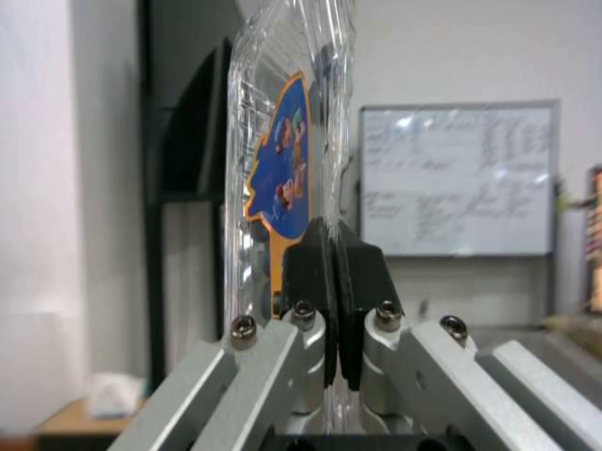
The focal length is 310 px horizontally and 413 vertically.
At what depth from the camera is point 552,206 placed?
2.351m

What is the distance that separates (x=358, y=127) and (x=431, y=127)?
0.565m

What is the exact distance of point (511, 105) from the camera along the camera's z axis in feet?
7.627

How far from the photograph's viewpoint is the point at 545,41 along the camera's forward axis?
2.335 m

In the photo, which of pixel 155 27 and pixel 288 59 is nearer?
pixel 288 59

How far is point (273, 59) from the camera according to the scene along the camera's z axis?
0.181m

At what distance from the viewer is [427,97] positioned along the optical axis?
2448 mm

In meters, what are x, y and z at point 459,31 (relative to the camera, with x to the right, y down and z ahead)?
(1.262, -1.168, 2.397)

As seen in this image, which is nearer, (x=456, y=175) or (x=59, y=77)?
(x=59, y=77)

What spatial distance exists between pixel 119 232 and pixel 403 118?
2.126m

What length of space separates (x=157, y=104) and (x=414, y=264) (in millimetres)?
2386

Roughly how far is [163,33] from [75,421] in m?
0.662

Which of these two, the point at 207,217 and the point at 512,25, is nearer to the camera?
the point at 207,217

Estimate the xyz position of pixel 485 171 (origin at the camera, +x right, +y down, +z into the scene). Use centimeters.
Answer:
(143.6, -32.0, 235.3)

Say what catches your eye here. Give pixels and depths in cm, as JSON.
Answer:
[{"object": "lid", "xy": [279, 170], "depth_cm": 17.1}]

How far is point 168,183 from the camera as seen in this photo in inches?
29.36

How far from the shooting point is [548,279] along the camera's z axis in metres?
2.539

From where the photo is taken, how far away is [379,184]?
2.390 metres
